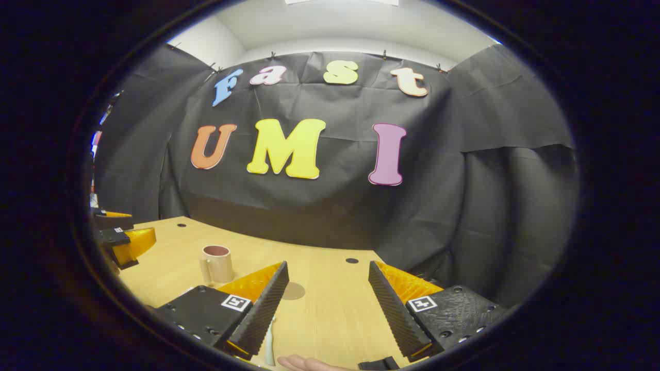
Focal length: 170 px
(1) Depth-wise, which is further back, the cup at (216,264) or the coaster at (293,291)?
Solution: The coaster.
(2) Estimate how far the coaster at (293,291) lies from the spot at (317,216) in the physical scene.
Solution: 16.2 inches.
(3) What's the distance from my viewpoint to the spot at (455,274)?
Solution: 20.5 inches.
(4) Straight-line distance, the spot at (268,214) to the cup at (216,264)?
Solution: 16.6 inches.
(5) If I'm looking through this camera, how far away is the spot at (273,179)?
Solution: 28.9 inches.
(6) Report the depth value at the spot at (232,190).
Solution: 28.5 inches.
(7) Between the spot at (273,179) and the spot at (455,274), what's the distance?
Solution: 40.7 inches.
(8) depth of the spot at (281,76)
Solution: 30.1 inches.
